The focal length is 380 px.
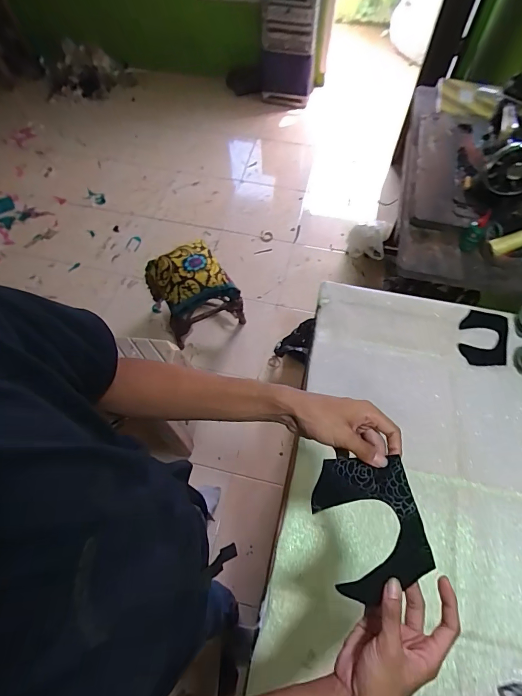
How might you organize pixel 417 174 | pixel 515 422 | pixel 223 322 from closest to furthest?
1. pixel 515 422
2. pixel 417 174
3. pixel 223 322

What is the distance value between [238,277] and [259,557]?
121.5 cm

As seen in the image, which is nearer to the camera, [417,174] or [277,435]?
[417,174]

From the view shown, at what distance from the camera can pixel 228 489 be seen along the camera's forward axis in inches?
57.49

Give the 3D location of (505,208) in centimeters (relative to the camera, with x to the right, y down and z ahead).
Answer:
(67.9, -38.9, 105.1)

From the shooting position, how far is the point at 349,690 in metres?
0.36

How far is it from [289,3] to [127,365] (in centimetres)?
251.9

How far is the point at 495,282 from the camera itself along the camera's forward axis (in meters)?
1.02

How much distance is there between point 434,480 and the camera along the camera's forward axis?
2.467 feet

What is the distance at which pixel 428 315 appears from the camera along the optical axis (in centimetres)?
92.6

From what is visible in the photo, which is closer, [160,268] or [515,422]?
[515,422]

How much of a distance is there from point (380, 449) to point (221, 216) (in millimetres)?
1876

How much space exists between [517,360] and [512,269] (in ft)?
0.94

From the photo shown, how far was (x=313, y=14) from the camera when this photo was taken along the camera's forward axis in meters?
2.06

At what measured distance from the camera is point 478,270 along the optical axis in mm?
1012

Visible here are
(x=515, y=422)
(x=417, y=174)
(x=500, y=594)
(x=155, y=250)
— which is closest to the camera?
(x=500, y=594)

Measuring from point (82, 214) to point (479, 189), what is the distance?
1822mm

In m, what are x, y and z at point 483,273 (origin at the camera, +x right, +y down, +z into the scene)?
(0.598, -0.200, 1.014)

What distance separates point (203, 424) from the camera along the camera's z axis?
5.017ft

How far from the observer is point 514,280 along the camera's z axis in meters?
1.00

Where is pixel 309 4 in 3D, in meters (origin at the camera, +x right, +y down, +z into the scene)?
(0.262, -1.839, 2.022)

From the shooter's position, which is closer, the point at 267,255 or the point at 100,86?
the point at 267,255

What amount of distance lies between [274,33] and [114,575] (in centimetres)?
281.2
